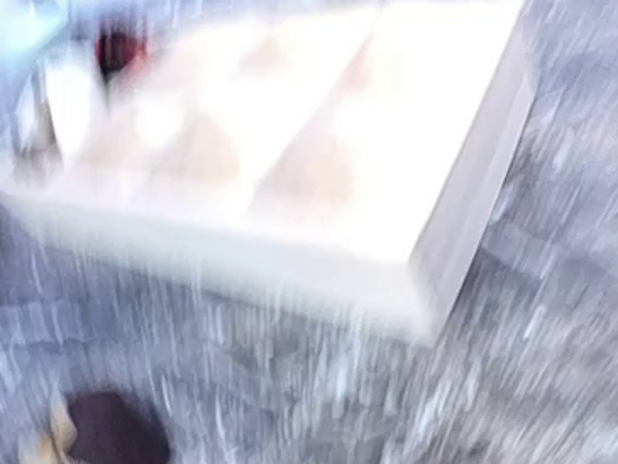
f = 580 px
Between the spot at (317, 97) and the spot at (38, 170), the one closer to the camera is the spot at (317, 97).
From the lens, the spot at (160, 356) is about 26.0 centimeters away.
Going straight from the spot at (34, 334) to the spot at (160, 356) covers 9.7 centimeters.
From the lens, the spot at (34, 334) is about 30.3 centimeters away.
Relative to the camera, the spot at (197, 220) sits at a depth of 24.2 centimeters.
